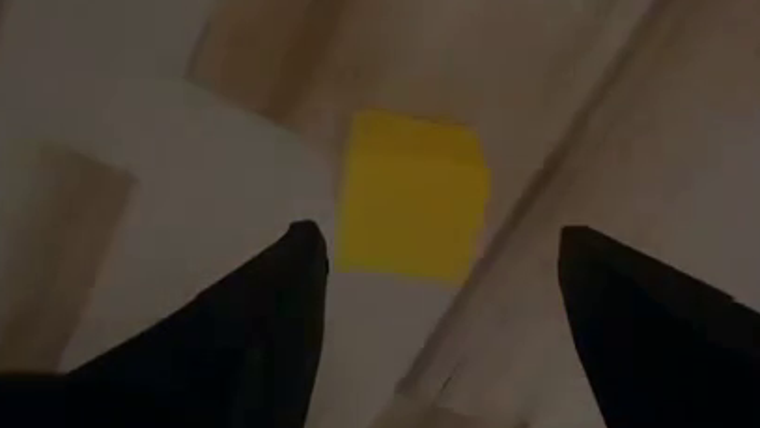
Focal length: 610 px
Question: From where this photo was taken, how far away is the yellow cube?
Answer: 12.7 centimeters

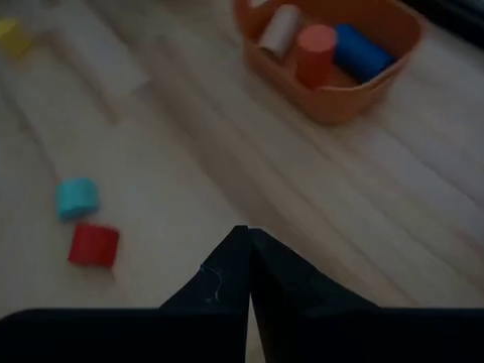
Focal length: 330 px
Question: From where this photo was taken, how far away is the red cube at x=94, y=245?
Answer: 26.3 centimeters

